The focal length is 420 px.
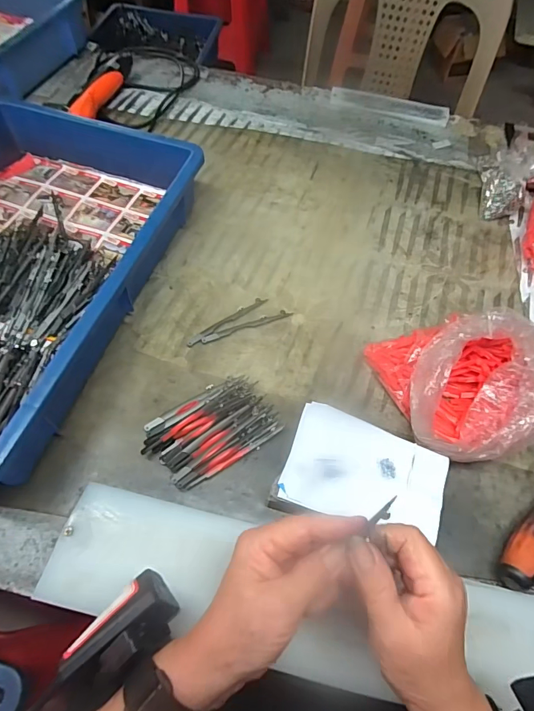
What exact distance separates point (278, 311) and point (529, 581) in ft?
1.118

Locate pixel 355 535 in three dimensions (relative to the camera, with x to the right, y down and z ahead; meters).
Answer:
(0.056, 0.114, 0.261)

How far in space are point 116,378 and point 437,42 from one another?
2269mm

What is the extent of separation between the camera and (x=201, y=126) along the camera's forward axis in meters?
0.651

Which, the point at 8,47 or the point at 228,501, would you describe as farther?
the point at 8,47

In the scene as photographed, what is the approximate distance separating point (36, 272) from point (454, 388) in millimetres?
467

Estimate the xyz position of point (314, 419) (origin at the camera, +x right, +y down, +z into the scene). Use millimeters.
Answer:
(43, 57, 376)

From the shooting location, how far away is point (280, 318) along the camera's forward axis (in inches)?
18.80

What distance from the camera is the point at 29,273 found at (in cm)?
45.8

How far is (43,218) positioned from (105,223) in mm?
71

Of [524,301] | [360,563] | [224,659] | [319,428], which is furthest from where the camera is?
[524,301]

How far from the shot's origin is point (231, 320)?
0.475m

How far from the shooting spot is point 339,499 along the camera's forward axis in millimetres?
341

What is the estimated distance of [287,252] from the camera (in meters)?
0.537

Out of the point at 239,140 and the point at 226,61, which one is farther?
the point at 226,61

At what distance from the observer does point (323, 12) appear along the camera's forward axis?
0.842 metres

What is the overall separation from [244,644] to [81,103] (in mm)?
679

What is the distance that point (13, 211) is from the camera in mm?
531

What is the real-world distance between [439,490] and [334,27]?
2.022 meters

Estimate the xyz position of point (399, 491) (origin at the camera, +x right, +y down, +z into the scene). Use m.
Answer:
(0.111, 0.113, 0.346)

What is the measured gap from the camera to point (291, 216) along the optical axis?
56.8 centimetres

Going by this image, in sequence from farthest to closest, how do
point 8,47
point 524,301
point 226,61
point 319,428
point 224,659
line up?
point 226,61, point 8,47, point 524,301, point 319,428, point 224,659

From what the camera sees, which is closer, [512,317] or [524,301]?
[512,317]
